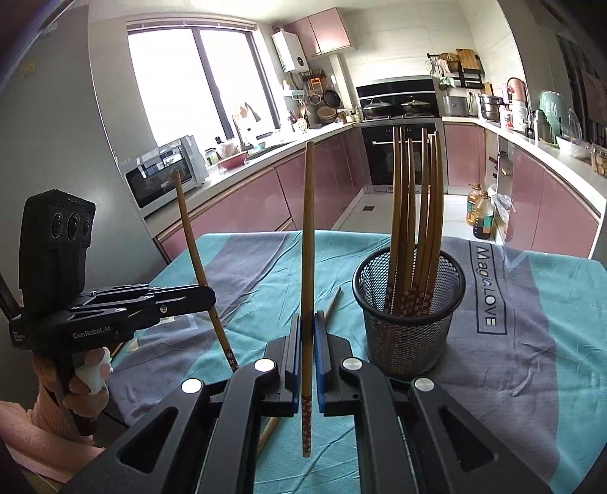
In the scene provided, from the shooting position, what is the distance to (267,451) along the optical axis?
158 mm

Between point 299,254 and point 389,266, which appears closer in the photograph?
point 389,266

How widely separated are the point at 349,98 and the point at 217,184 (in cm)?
226.6

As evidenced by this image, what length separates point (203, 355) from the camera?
0.882 feet

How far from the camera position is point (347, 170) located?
2003 millimetres

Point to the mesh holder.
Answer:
(410,315)

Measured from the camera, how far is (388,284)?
0.633ft

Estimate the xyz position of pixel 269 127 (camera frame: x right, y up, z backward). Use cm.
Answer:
(-35.8, 136.4, -205.5)

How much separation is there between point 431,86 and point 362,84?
782mm

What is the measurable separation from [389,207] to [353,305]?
196.1cm

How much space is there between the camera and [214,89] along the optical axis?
4.534 ft

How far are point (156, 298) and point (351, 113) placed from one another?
2.769 metres

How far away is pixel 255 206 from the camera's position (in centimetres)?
104.8

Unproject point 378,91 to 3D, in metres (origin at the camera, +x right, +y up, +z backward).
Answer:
(0.788, 1.862, -1.937)

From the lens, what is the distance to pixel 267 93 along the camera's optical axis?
1898 millimetres

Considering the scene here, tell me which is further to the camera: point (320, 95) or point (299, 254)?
point (320, 95)

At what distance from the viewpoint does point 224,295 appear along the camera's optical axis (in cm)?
36.2

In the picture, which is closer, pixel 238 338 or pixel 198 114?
pixel 238 338
